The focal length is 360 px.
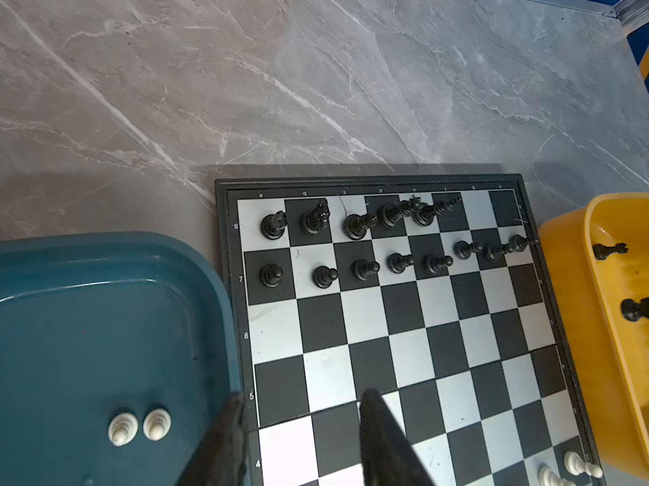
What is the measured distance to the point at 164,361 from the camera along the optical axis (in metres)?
0.239

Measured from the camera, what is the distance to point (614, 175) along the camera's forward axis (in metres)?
0.492

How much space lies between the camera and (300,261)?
0.272 meters

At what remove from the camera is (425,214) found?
1.016 ft

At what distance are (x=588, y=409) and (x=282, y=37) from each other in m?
0.428

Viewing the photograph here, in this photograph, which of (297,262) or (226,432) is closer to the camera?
(226,432)

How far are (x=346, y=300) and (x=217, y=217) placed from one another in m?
0.116

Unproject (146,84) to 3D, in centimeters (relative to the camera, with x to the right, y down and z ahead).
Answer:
(-14.1, -11.7, 26.6)

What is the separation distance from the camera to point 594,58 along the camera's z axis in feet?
1.749

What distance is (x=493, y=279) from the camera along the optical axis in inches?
13.57

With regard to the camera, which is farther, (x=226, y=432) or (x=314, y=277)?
(x=314, y=277)

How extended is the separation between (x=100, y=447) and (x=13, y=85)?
0.762 ft

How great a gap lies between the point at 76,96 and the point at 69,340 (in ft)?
0.525

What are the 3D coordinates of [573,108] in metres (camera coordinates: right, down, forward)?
(0.333, -0.171, 0.488)

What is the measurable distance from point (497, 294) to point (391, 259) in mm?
115

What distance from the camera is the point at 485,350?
1.069 ft

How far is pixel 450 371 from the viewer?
307 millimetres

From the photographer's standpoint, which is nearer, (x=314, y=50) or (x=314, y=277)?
(x=314, y=277)

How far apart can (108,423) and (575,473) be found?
1.204 feet

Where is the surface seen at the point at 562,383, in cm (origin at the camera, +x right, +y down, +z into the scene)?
(21.6, 11.8, 35.5)

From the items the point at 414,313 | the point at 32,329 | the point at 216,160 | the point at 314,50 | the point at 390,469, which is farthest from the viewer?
the point at 314,50

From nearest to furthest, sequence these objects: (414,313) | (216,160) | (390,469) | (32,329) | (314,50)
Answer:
1. (390,469)
2. (32,329)
3. (216,160)
4. (414,313)
5. (314,50)

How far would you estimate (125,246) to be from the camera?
191 mm
